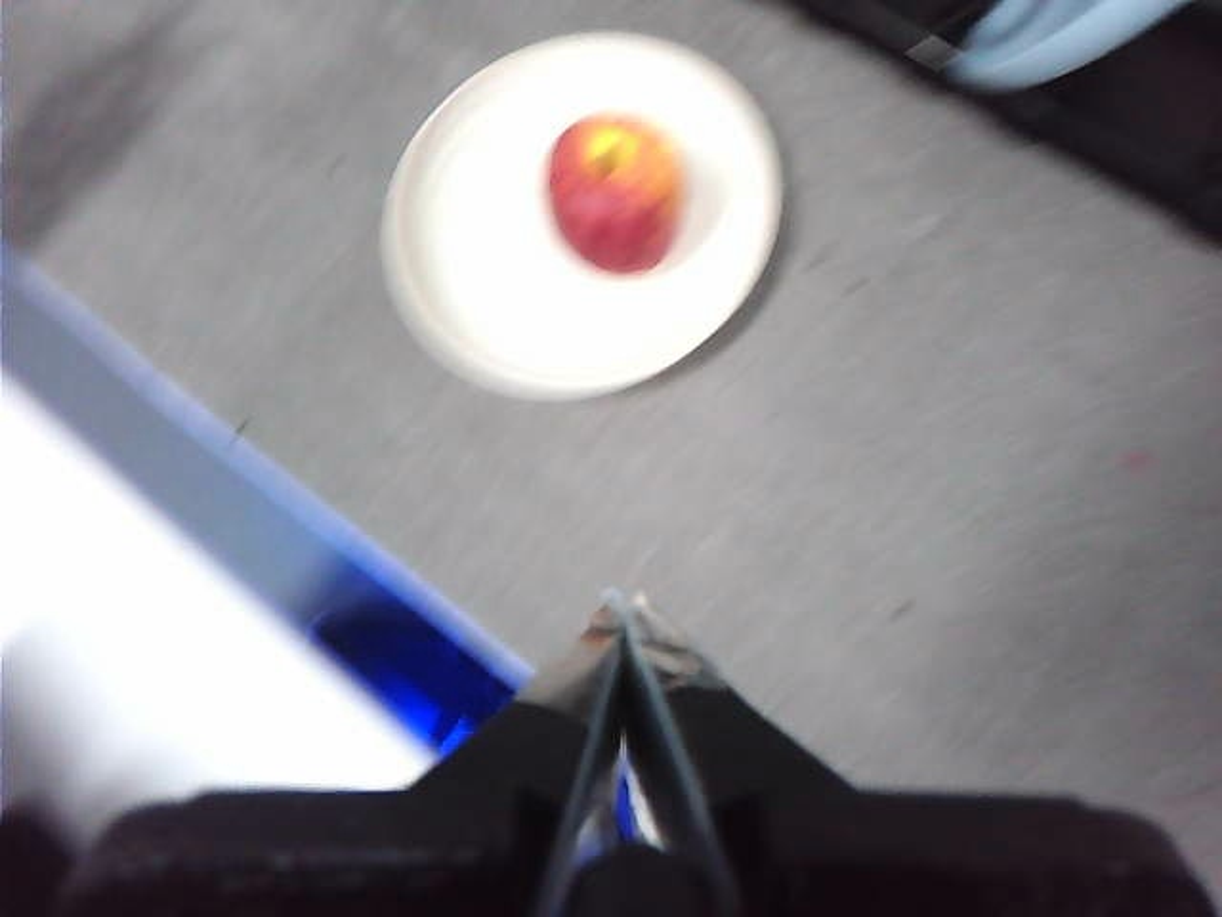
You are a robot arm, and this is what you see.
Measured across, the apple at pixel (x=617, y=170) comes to 6.2cm.
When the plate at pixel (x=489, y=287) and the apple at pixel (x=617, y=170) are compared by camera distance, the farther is the plate.
